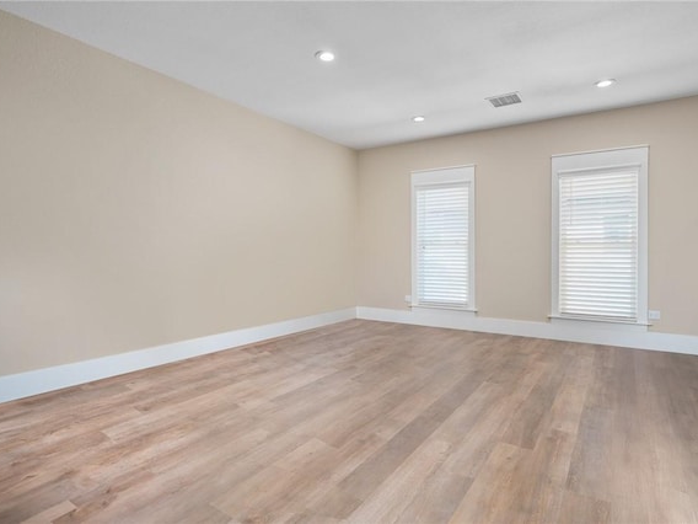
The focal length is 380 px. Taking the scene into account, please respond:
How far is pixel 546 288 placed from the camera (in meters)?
4.73

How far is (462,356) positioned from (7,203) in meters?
4.03

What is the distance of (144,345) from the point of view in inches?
139

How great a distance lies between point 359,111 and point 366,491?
3.96 metres

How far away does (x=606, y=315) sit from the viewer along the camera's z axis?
14.3ft

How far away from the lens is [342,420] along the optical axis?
2431 mm

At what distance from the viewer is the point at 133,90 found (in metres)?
3.44

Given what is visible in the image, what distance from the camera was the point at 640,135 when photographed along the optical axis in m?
4.19

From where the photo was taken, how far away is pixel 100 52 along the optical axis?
3.20 m

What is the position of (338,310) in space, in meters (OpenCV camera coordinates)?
(-0.16, 0.75, 5.94)

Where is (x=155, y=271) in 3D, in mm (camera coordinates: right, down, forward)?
(-1818, 86, 3623)

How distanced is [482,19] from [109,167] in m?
3.18

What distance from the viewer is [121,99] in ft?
11.0

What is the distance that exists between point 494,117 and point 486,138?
1.66ft

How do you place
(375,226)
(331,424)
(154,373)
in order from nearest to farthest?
1. (331,424)
2. (154,373)
3. (375,226)

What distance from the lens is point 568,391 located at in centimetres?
290

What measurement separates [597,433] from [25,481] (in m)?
3.01

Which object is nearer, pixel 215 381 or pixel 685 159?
pixel 215 381

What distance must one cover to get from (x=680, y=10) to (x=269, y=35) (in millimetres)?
2859

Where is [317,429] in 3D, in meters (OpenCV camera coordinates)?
(-0.19, 1.01, 2.30)

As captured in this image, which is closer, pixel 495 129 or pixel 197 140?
pixel 197 140

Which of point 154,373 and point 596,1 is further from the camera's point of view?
point 154,373

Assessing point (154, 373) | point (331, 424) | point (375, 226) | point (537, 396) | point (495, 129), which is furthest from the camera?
point (375, 226)
